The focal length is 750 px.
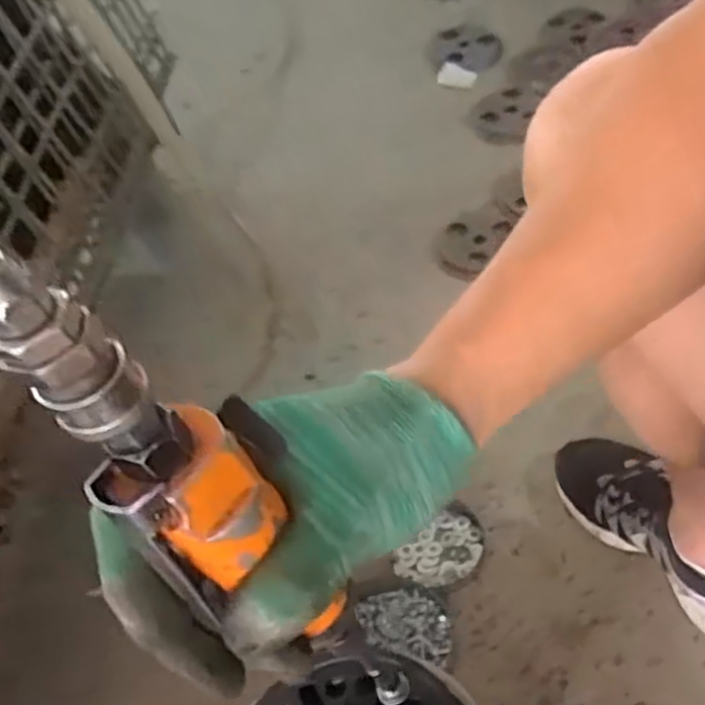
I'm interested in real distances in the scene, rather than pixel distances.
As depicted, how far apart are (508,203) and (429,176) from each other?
13.5 centimetres

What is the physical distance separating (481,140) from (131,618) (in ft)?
3.46

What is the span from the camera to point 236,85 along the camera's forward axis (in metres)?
1.40

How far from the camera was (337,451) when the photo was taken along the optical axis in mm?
274

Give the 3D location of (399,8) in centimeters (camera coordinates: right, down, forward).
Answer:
(10.9, -56.6, 143.7)

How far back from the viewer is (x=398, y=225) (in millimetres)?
1156

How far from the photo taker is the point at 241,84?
1.40 m

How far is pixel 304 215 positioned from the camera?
3.898 ft

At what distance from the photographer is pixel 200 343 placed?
1084mm

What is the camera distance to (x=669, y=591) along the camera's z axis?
688mm

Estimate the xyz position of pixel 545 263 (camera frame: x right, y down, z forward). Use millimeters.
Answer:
(84, -36, 320)

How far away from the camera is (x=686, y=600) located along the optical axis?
65.9 cm

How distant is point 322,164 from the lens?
4.134 feet

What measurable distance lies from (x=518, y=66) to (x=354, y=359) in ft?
1.98

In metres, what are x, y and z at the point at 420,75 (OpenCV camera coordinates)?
(0.132, -0.425, 1.312)
